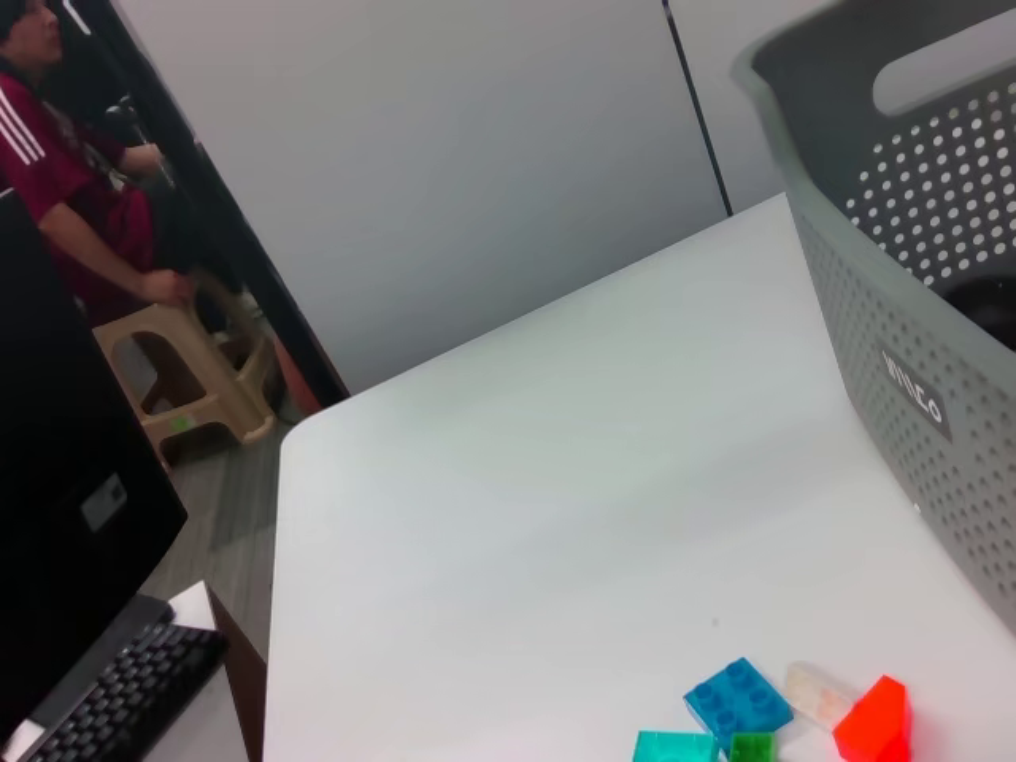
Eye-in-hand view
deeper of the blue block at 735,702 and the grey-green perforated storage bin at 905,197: the grey-green perforated storage bin
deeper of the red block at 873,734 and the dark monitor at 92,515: the dark monitor
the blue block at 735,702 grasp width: 3.1 centimeters
